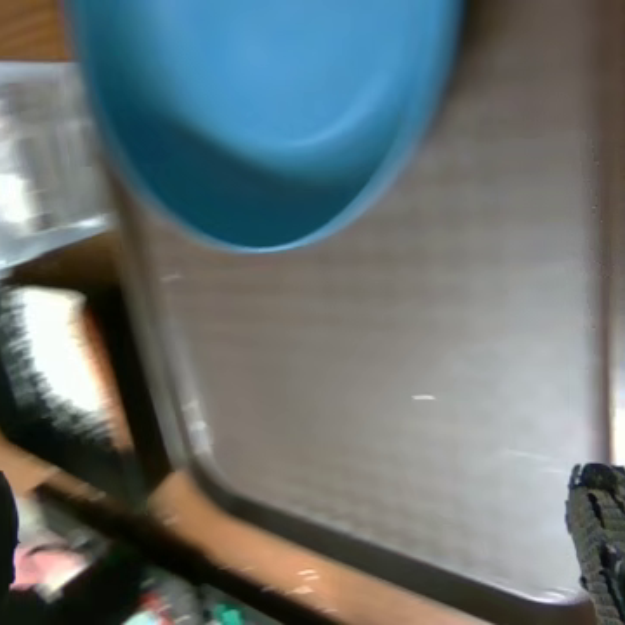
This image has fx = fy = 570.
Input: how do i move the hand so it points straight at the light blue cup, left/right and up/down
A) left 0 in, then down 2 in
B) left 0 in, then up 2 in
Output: B)
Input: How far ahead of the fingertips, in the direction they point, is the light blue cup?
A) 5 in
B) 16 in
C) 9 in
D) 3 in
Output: C)
